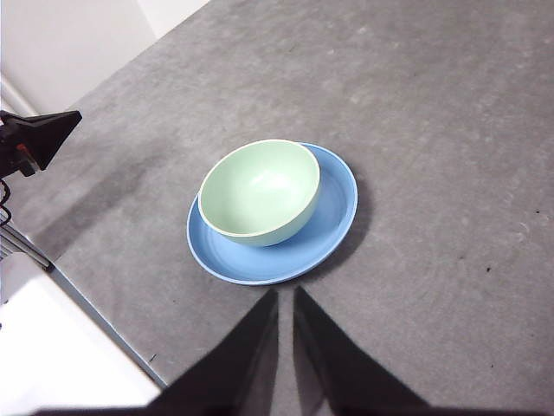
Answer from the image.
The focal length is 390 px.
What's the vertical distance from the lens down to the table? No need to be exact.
The camera is 0.35 metres above the table.
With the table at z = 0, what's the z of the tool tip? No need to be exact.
The fingertips are 0.24 metres off the table.
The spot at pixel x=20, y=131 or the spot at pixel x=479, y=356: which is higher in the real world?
Of the spot at pixel x=20, y=131 and the spot at pixel x=479, y=356, the spot at pixel x=20, y=131 is higher.
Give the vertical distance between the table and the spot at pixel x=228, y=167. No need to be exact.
Measured up from the table, the spot at pixel x=228, y=167 is at 0.05 metres.
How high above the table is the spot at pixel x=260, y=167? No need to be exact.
The spot at pixel x=260, y=167 is 0.03 metres above the table.
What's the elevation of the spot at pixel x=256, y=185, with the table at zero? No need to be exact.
The spot at pixel x=256, y=185 is 0.02 metres above the table.
